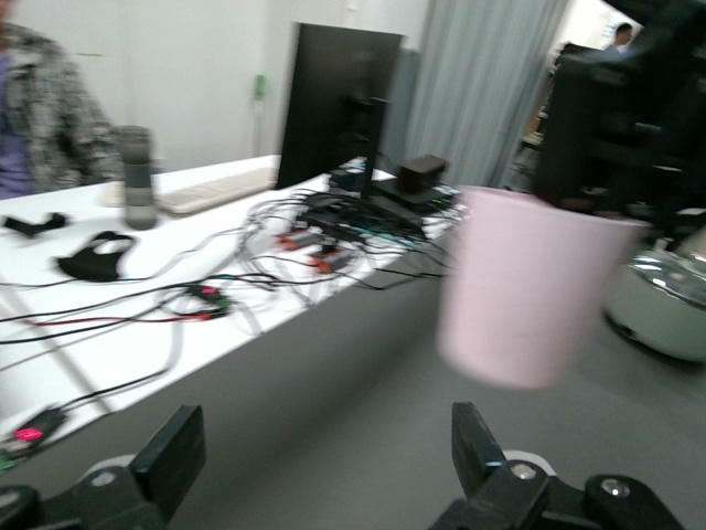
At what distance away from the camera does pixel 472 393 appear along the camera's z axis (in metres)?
0.692

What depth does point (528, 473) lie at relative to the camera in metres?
0.103

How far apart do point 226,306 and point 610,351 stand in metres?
0.759

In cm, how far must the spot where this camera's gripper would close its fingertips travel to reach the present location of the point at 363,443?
44.8

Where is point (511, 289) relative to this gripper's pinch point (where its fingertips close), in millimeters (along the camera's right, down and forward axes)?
(71, -54, 4)

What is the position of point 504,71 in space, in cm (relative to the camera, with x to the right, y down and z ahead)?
(75.8, -101.5, 217.2)

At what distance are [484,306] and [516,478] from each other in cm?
8.5

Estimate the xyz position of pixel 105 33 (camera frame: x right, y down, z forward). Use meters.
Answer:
(-1.097, -1.030, 1.849)

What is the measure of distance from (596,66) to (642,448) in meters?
0.707

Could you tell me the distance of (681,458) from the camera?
653mm

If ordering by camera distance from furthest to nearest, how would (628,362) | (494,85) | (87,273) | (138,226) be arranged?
(494,85) → (138,226) → (628,362) → (87,273)

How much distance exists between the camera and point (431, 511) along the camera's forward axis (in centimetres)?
51.2

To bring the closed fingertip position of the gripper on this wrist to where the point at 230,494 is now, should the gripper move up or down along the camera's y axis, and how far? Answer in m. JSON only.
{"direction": "down", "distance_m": 0.195}

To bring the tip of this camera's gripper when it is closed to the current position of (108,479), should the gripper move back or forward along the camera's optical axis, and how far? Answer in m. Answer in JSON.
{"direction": "back", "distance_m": 0.061}

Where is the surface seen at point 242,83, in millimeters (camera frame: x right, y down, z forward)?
(-664, -1081, 2468)

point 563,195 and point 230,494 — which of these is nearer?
point 563,195

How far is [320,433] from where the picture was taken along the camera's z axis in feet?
1.897

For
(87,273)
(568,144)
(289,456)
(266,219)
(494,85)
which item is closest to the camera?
(568,144)

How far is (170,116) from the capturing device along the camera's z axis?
222.3cm

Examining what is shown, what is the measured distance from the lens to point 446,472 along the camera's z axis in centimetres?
56.2

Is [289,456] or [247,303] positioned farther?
[247,303]

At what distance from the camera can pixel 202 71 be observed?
2.253 metres

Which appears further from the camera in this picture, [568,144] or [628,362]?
[628,362]

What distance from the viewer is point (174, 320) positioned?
2.355ft

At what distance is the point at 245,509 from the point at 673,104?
20.42 inches

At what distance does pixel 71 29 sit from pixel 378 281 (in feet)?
5.890

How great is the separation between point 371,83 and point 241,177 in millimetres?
480
